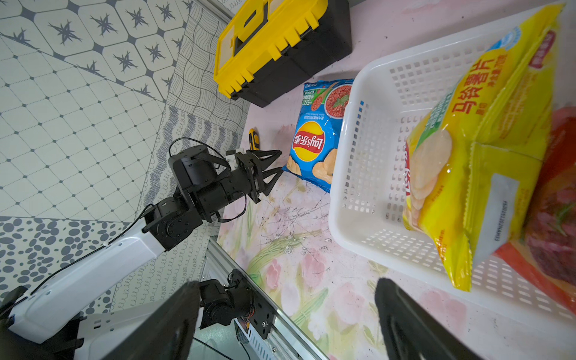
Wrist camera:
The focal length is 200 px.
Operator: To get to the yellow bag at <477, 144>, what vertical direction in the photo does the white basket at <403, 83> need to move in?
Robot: down
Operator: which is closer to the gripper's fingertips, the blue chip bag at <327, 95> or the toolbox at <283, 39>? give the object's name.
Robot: blue chip bag
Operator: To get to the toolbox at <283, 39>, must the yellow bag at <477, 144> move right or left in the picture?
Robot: left
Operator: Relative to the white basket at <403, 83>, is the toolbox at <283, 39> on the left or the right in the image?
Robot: left
